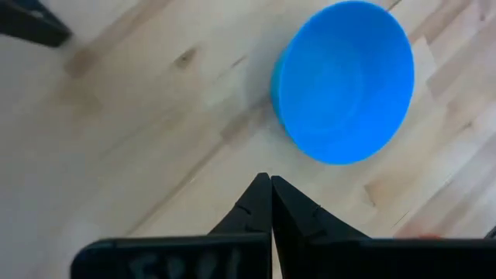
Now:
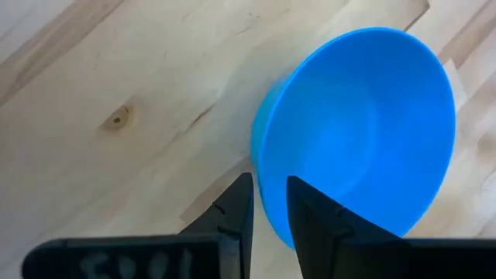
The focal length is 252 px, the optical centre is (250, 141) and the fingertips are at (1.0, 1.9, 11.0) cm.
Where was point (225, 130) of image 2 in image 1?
[253, 74]
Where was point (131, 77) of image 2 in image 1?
[195, 31]
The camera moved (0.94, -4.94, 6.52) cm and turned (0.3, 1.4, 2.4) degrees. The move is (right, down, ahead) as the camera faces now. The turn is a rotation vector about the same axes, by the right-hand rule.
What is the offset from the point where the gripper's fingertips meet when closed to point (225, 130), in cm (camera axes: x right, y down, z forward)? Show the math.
Match in image 1: (253, 74)
Lens distortion: small
Without the rotation = (253, 74) rotated by (-0.3, -1.4, -2.4) degrees = (244, 75)
Disparity in y = 75 − 130 = -55 px
Pixels from centre = 75 − 141 = -66 px
Depth = (focal length × move down − pixels from centre × move ahead) / disparity = (252 × (-4.94) − (-66) × 6.52) / (-55) = (-1244.88 − (-430.32)) / (-55) = -814.56 / (-55) = 14.8 cm
Right of the camera = (x − centre x) × depth / focal length = (225 − 250) × 14.8 / 252 = -1.5 cm
Down from the camera = (y − centre y) × depth / focal length = (130 − 141) × 14.8 / 252 = -0.6 cm
From the fingertips = (right, down, depth) − fingertips = (-1.5, -0.6, 14.8) − (1.0, 1.9, 11.0) = (-2.5, -2.5, 3.8) cm
Is that point where the fingertips would close? no
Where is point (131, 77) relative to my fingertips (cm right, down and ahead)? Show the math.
Match in image 1: (195, 31)
Lens distortion: small
Without the rotation = (195, 31) rotated by (-0.3, -1.4, -2.4) degrees = (184, 34)
Disparity in x = 184 − 131 = 53 px
Pixels from centre = 184 − 250 = -66 px
Depth = (focal length × move right − pixels from centre × move ahead) / disparity = (252 × 0.94 − (-66) × 6.52) / 53 = (236.88 − (-430.32)) / 53 = 667.2 / 53 = 12.6 cm
Right of the camera = (x − centre x) × depth / focal length = (131 − 250) × 12.6 / 252 = -5.9 cm
Down from the camera = (y − centre y) × depth / focal length = (77 − 141) × 12.6 / 252 = -3.2 cm
From the fingertips = (right, down, depth) − fingertips = (-5.9, -3.2, 12.6) − (1.0, 1.9, 11.0) = (-6.9, -5.1, 1.6) cm
Is that point where the fingertips would close? no
